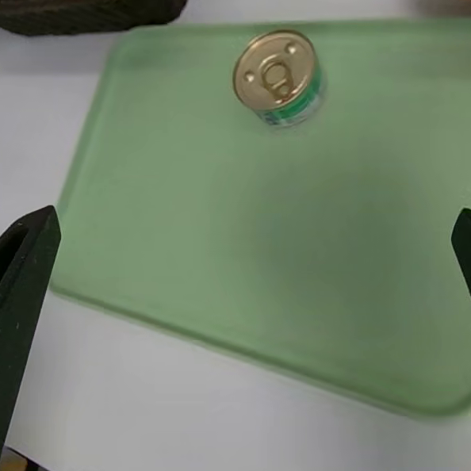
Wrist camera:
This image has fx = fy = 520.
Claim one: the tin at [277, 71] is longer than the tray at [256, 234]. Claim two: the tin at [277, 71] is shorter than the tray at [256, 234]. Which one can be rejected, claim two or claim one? claim one
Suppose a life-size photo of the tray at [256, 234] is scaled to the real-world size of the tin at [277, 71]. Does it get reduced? yes
